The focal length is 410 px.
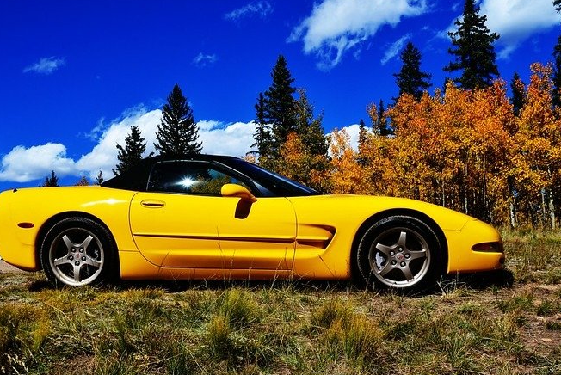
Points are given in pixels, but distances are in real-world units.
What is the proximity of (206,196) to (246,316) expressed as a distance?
48.0 inches

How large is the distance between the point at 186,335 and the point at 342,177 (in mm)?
32573

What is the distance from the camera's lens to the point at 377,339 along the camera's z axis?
1.99m

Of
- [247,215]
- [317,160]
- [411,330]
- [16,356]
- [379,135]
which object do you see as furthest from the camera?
[379,135]

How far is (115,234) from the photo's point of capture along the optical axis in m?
3.24

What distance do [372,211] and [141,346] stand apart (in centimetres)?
201

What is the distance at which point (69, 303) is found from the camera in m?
2.67

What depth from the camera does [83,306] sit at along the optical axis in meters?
2.62

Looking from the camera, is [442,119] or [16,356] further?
[442,119]

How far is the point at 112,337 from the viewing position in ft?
6.56

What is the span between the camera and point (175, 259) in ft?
10.4

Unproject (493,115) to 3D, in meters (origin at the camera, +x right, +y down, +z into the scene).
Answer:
(12.75, -4.30, 25.61)

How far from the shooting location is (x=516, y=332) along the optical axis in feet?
7.34

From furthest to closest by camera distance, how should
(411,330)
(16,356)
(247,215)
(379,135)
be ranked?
(379,135) → (247,215) → (411,330) → (16,356)

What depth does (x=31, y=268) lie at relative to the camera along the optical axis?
337 centimetres

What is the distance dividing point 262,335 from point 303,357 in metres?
0.27

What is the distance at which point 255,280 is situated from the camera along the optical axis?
3.32 m

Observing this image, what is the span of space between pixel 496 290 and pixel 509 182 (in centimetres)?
2550

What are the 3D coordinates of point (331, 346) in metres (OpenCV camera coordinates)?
(0.24, 0.76, 1.95)

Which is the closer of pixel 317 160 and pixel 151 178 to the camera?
pixel 151 178

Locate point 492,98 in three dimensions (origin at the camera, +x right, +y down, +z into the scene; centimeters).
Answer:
(1260, -529, 2542)

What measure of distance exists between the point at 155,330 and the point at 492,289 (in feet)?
8.66
